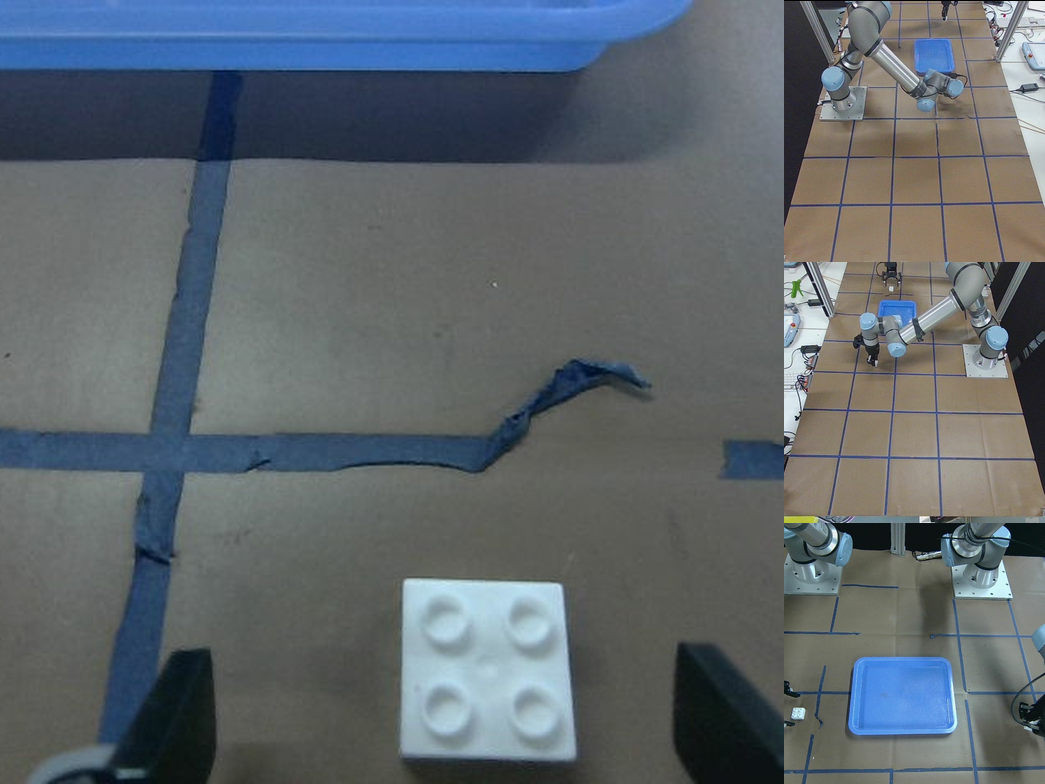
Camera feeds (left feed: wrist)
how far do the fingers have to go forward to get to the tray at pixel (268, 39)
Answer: About 6.1 cm, forward only.
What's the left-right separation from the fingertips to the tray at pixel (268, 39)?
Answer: Close to 4.4 cm left.
